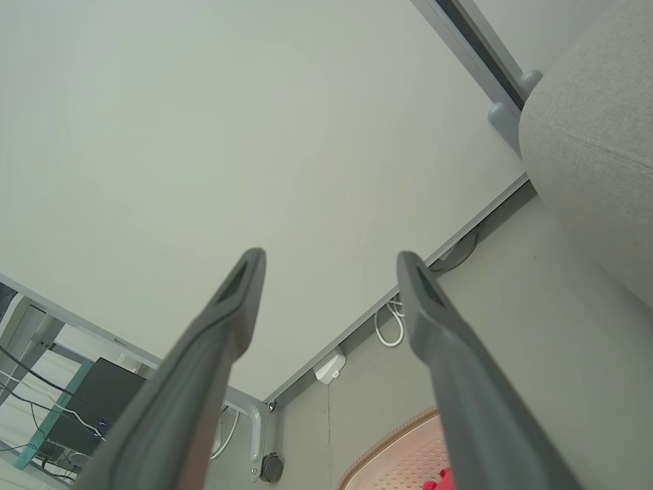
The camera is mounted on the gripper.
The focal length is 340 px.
If you measured straight from point <123, 378> to point <273, 102> with a ruler, what would you get, in centimetres? Digits only.
Answer:
189.0
Which object has the greater depth, point <123, 378> or point <215, 228>?
Answer:
point <123, 378>
How far from the camera would you say point <105, 126> is, in centimetres? Digits only.
Answer:
59.7
How far off is point <515, 420> from point <528, 254>, in centimetres? Digits only.
Answer:
70.7
